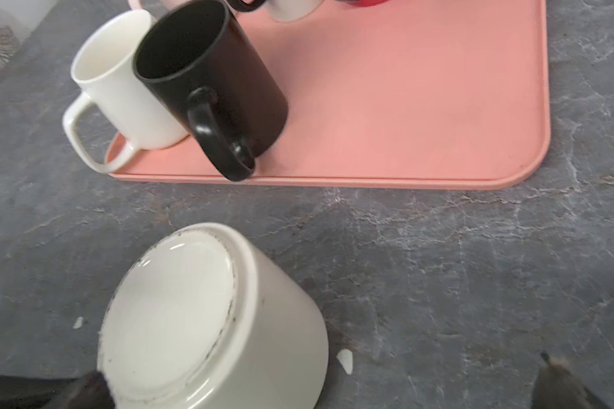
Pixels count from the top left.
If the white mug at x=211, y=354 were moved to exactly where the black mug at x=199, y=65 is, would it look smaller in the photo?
yes
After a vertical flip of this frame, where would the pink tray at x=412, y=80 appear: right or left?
right
